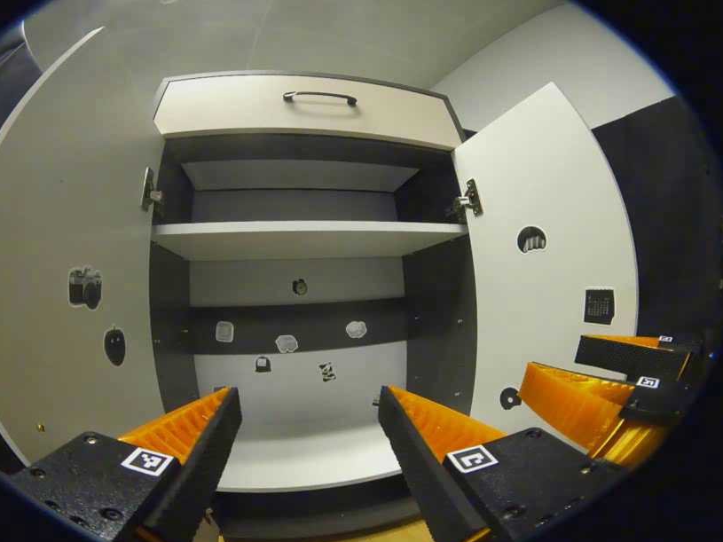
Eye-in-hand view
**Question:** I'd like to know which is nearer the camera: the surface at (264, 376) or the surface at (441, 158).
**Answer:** Should be the surface at (441, 158).

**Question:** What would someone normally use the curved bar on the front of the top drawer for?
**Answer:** It is normally used for pulling the drawer open and pushing it shut.

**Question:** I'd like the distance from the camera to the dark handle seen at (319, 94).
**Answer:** 0.332 metres.

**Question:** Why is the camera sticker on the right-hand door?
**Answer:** The camera sticker is actually on the left-hand door.

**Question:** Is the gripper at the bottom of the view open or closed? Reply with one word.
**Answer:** Open

